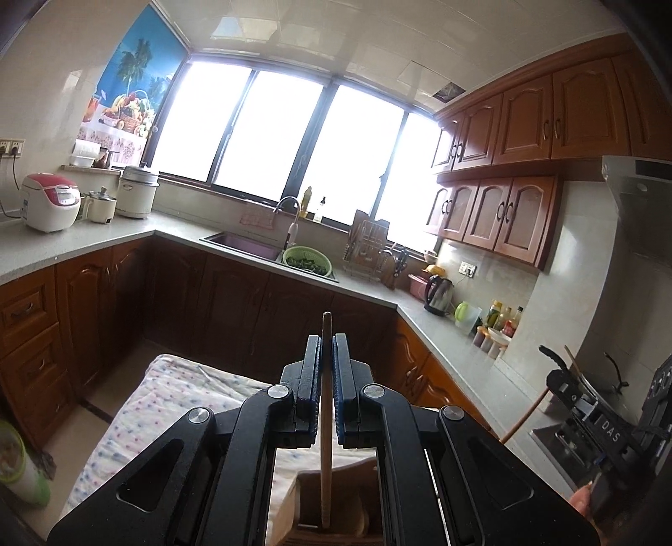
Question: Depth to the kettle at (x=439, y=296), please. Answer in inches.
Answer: 58.1 in

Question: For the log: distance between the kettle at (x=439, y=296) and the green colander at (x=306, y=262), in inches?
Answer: 33.6 in

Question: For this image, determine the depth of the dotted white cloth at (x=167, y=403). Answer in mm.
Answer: 362 mm

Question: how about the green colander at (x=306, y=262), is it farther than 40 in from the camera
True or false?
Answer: true

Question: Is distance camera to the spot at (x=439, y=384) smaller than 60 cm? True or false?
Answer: false

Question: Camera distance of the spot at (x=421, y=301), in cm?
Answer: 169.2 cm

